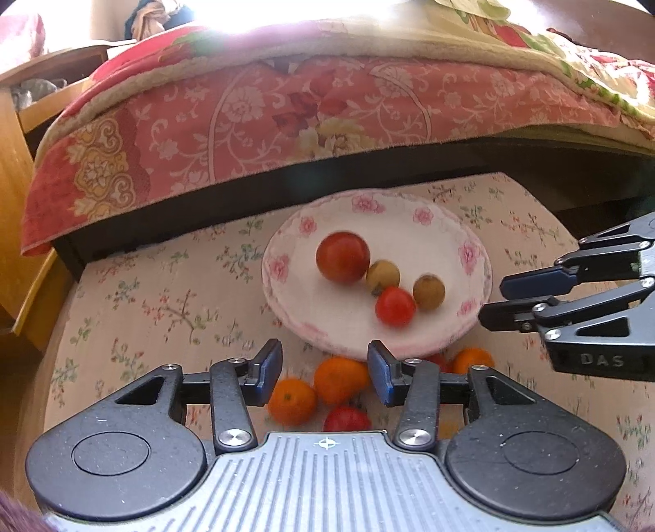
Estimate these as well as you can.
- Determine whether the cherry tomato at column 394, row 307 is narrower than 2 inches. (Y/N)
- Y
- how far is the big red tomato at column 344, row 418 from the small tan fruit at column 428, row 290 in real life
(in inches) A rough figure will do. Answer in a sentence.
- The segment joining the small tan fruit at column 428, row 290 and the big red tomato at column 344, row 418 has a length of 4 inches.
